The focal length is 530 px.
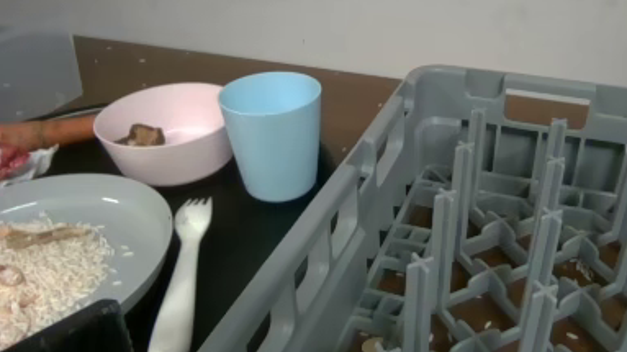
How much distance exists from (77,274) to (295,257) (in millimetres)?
196

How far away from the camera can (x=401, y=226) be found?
37.6 centimetres

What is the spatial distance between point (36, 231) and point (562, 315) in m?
0.356

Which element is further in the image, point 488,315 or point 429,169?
point 429,169

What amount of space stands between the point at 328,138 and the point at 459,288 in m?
0.231

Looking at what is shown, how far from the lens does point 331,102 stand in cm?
59.6

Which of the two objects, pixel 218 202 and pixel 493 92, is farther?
pixel 218 202

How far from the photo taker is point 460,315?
0.316 m

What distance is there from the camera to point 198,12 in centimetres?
73.1

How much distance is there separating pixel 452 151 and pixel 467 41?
0.713 feet

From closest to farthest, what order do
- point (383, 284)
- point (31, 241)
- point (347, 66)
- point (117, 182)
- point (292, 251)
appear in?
point (292, 251) → point (383, 284) → point (31, 241) → point (117, 182) → point (347, 66)

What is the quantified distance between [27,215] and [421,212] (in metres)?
0.302

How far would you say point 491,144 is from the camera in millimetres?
419

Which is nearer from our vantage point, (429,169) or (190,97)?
(429,169)

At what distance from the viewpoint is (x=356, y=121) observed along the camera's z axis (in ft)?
1.801

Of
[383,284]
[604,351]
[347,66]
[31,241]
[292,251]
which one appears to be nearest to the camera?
[292,251]

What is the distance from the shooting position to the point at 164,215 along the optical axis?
1.304 ft

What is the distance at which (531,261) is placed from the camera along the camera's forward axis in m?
0.321

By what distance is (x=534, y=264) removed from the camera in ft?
1.069

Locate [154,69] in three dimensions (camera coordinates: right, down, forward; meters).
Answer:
(-0.202, -0.138, 0.705)

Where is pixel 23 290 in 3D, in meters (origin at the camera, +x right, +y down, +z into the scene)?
(-0.172, 0.068, 0.347)

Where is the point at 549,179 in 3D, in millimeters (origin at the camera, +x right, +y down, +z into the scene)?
(165, 3, 356)

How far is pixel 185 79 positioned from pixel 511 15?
396 mm
